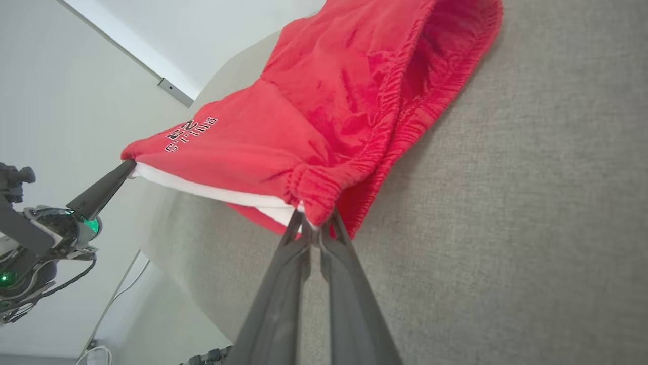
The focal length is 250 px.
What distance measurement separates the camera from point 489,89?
0.513 feet

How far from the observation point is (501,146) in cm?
13.6

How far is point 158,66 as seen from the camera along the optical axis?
976 mm

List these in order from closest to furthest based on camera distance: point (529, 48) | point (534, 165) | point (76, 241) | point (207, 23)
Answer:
point (534, 165), point (529, 48), point (76, 241), point (207, 23)

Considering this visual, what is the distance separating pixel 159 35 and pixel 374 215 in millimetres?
1062

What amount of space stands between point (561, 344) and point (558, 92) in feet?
0.417

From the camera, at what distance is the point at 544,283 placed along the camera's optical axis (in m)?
0.102

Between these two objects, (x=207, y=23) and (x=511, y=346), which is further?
(x=207, y=23)

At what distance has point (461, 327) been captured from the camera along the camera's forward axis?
4.47 inches

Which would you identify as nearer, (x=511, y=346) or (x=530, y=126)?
(x=511, y=346)

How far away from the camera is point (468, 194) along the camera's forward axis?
0.136m

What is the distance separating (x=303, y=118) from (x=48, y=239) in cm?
30.5

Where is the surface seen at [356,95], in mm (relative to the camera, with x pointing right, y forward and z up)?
(23, 189, 81)

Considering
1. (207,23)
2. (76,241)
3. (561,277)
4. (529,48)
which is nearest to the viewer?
(561,277)

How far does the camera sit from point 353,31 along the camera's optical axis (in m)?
0.216

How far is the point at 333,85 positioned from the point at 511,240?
16.4cm

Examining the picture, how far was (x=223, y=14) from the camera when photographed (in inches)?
25.89

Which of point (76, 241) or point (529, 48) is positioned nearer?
point (529, 48)

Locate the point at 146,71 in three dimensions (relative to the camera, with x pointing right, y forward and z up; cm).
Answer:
(-76.2, 102.9, 55.6)

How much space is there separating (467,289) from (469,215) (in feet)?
0.125

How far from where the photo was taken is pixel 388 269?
0.144 meters

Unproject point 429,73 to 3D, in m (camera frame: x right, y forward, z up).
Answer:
(0.074, 0.176, 0.092)

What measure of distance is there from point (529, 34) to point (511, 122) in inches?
2.87
